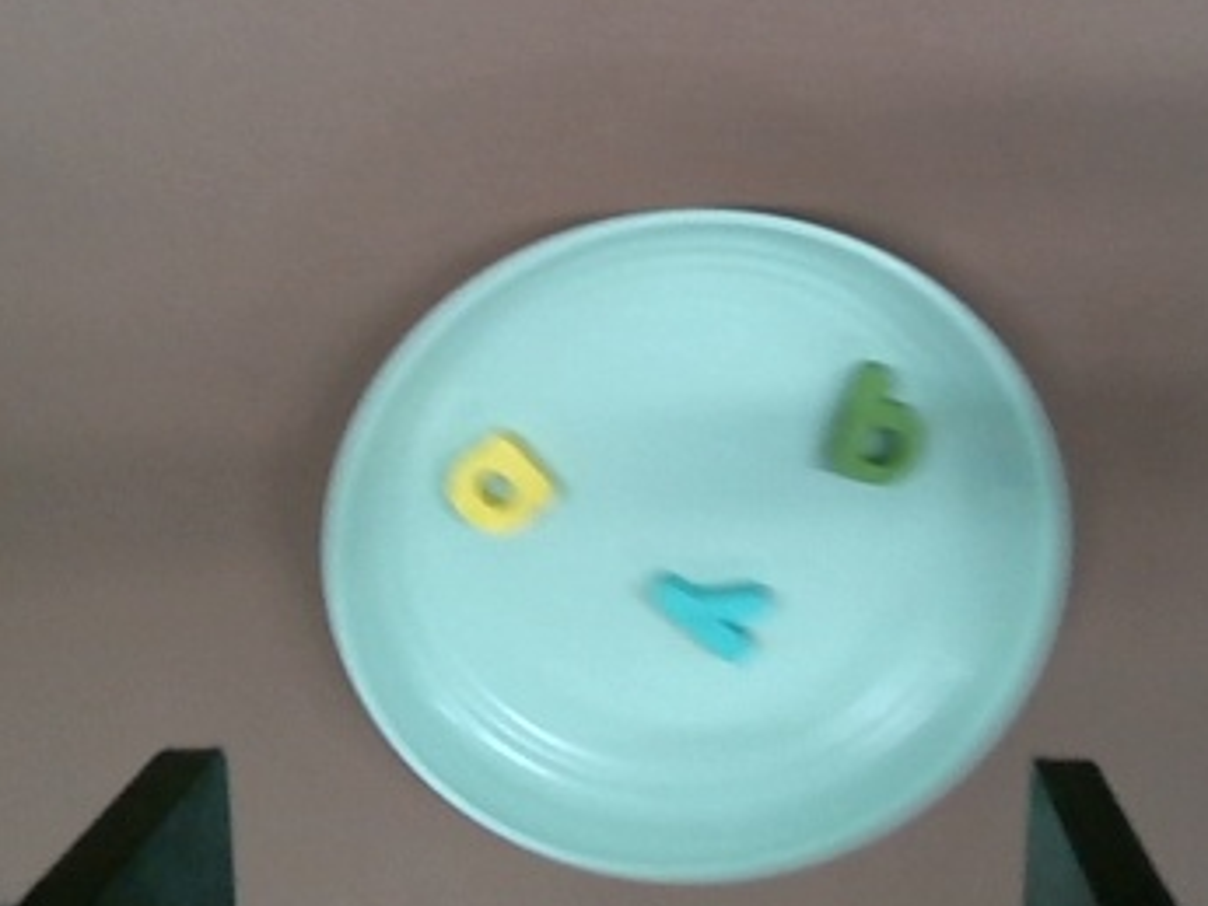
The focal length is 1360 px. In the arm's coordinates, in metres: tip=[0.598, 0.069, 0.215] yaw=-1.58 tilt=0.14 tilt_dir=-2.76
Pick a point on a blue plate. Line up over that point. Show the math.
Blue plate: pixel (702, 515)
Going straight down, the gripper lands at: (639, 330)
Error right in the image ≈ 0.016 m
Error up in the image ≈ -0.056 m
Image right, in the arm's axes = (cos(yaw), sin(yaw)) = (cos(-1.58), sin(-1.58)) = (-0.009, -1.000)
Image up, in the arm's axes = (-sin(yaw), cos(yaw)) = (1.000, -0.009)
Move = error right × image right + error up × image up = 0.016 × (-0.009, -1.000) + (-0.056) × (1.000, -0.009) = (-0.056, -0.015) m
New position = tip + move = (0.598, 0.069) + (-0.056, -0.015) = (0.542, 0.054) m
Length of the move = √((-0.056)² + (-0.015)²) = 0.058 m
Lined up before moving (within 0.02 m)? 0.058 ≥ 0.02, so no
